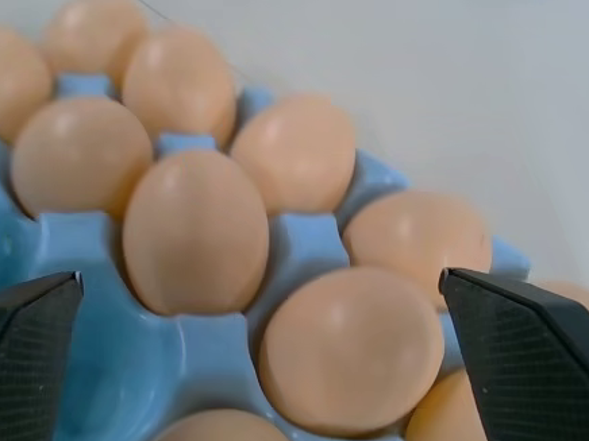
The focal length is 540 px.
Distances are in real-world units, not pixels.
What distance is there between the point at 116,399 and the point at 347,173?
12.4 centimetres

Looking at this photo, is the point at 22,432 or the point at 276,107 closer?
the point at 22,432

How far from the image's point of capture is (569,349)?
0.07m

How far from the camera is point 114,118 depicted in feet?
0.60

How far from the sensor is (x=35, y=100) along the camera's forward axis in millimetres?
195

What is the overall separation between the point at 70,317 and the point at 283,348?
67 millimetres

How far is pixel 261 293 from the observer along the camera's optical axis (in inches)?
6.59

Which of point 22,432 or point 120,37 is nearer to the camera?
point 22,432

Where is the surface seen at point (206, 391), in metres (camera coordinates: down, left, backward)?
(0.043, 0.022, -0.131)

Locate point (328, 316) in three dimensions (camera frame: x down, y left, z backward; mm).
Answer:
(27, -9, -149)

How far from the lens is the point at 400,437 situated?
5.54 inches

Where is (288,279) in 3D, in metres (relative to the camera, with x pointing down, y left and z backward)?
(0.019, 0.002, -0.168)

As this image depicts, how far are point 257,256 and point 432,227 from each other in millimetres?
64

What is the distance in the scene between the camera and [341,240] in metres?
0.18

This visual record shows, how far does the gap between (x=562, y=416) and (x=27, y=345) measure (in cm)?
7.2

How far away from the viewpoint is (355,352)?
0.464ft

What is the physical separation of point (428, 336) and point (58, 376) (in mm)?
98

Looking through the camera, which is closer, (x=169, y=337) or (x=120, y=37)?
(x=169, y=337)

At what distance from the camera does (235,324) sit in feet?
0.48

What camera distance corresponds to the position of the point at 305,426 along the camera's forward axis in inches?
5.48

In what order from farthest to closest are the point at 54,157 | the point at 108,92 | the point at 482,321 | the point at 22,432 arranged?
the point at 108,92
the point at 54,157
the point at 482,321
the point at 22,432

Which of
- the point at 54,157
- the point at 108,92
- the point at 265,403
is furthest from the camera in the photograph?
the point at 108,92
